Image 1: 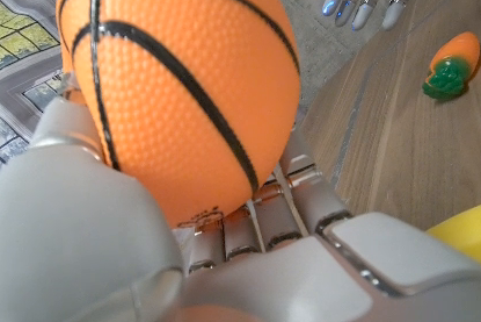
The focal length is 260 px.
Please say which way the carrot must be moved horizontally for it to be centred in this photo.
Left.
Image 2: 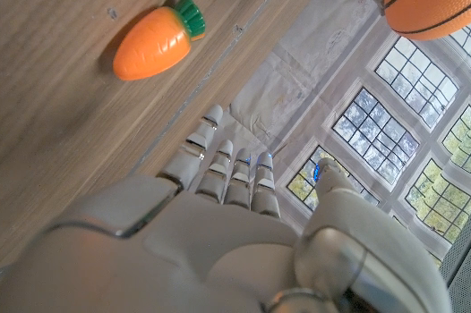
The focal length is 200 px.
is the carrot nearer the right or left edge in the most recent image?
Left.
